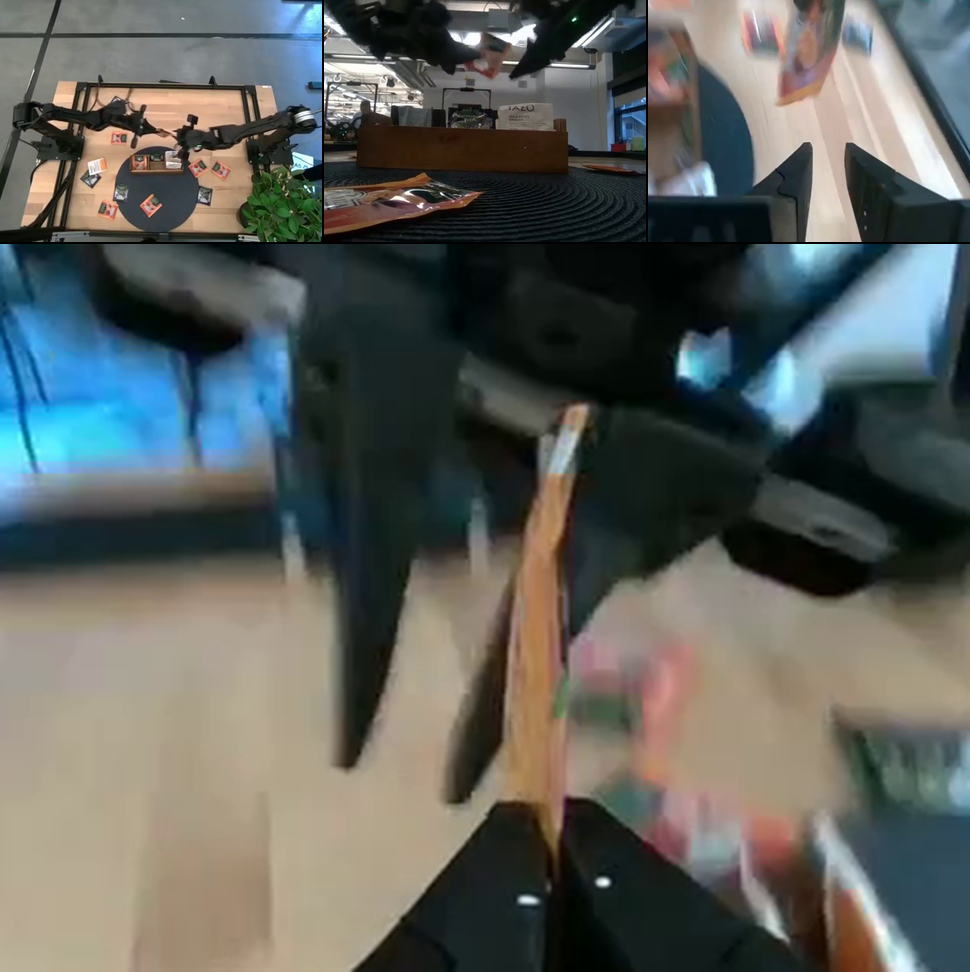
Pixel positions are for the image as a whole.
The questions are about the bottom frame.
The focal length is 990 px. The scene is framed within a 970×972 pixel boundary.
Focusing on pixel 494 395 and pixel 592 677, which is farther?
pixel 592 677

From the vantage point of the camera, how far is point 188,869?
1.206 feet

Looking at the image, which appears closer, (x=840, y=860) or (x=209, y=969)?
(x=840, y=860)

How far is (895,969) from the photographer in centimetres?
23.9

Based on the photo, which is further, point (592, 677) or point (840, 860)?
point (592, 677)

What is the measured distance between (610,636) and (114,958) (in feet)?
0.928

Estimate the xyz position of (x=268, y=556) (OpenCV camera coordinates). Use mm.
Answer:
(-128, -29, 582)

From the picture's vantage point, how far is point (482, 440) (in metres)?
0.210

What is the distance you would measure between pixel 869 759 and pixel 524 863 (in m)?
0.376

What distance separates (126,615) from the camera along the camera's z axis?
527 mm

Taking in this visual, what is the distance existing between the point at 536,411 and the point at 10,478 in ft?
1.763

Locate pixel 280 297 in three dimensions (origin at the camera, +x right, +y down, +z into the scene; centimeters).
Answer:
(-4.2, -6.2, 20.3)

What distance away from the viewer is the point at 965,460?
0.675 ft

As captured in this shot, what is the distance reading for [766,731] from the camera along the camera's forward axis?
44.3cm

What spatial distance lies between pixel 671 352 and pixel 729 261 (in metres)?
0.020

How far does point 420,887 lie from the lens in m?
0.361

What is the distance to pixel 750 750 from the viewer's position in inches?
16.98
